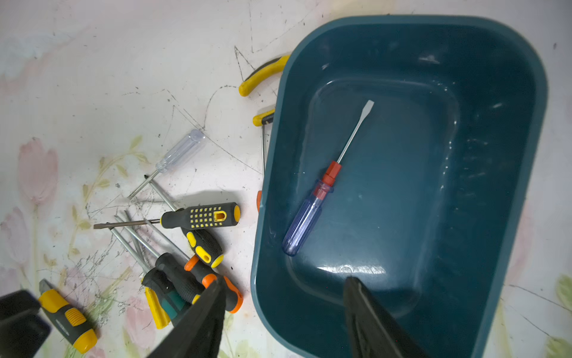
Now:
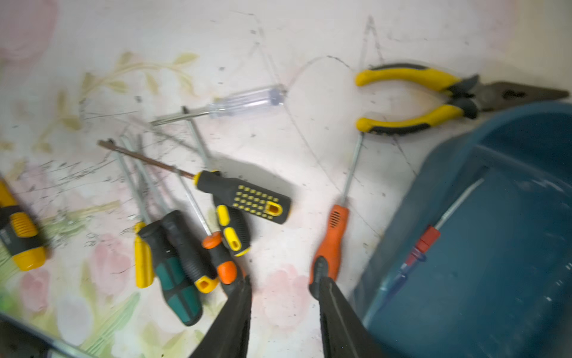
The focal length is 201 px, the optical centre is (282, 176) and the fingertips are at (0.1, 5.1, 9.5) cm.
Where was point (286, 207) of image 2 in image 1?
[230, 210]
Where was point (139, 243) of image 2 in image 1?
[149, 292]
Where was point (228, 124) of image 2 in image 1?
[177, 171]
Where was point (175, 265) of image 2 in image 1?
[175, 296]
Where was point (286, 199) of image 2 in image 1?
[229, 204]
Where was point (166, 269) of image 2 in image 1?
[168, 302]
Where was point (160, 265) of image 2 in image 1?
[163, 300]
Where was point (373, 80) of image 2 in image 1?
[252, 86]
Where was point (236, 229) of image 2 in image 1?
[204, 245]
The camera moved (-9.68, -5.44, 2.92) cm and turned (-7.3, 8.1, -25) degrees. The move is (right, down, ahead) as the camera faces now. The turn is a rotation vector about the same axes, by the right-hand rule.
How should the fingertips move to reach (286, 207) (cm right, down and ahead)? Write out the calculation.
In image 1: (230, 210)
Lens distortion: small
Without the rotation = (230, 210) rotated by (7.3, -8.1, 25) degrees = (195, 153)
Disparity in x = 195 − 286 = -91 px
Pixels from centre = 195 − 282 = -87 px
Depth = (focal length × move right − pixels from centre × move ahead) ÷ disparity = (201 × (-9.68) − (-87) × 2.92) ÷ (-91) = (-1945.68 − (-254.04)) ÷ (-91) = -1691.64 ÷ (-91) = 18.6 cm
Right of the camera ≈ 0.3 cm
Down from the camera ≈ 2.7 cm
Offset = (right, down, depth) − fingertips = (0.3, 2.7, 18.6) − (0.1, 5.1, 9.5) = (0.2, -2.4, 9.1) cm
Between the fingers? no
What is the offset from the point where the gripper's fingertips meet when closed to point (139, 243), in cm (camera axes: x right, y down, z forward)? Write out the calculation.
In image 1: (149, 292)
Lens distortion: small
Without the rotation = (149, 292) rotated by (7.3, -8.1, 25) degrees = (76, 196)
Disparity in x = 76 − 139 = -63 px
Pixels from centre = 76 − 282 = -206 px
Depth = (focal length × move right − pixels from centre × move ahead) ÷ disparity = (201 × (-9.68) − (-206) × 2.92) ÷ (-63) = (-1945.68 − (-601.52)) ÷ (-63) = -1344.16 ÷ (-63) = 21.3 cm
Right of the camera ≈ -15.2 cm
Down from the camera ≈ 6.7 cm
Offset = (right, down, depth) − fingertips = (-15.2, 6.7, 21.3) − (0.1, 5.1, 9.5) = (-15.3, 1.6, 11.8) cm
Between the fingers? no
